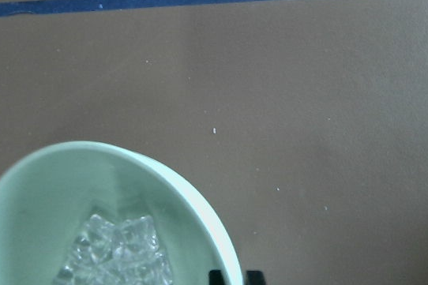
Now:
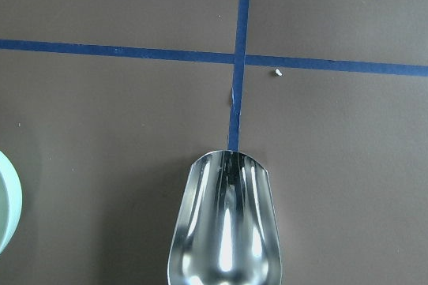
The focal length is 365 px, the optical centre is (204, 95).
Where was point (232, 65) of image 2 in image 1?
out of view
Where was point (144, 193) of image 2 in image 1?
out of view
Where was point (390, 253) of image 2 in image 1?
out of view
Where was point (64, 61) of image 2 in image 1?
[284, 14]
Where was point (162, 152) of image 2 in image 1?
out of view
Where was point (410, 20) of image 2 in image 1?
out of view
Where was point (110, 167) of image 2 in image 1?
[401, 201]
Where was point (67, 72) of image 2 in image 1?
[292, 31]
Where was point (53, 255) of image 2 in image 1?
out of view
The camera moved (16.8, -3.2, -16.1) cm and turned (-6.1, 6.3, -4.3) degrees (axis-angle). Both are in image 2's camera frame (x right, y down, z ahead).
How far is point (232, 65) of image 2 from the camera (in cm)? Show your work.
Same point in image 1: out of view, so can't triangulate
Depth by eye ≈ 35.6 cm
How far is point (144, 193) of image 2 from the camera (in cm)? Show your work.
Same point in image 1: out of view, so can't triangulate
Depth by eye ≈ 35.6 cm
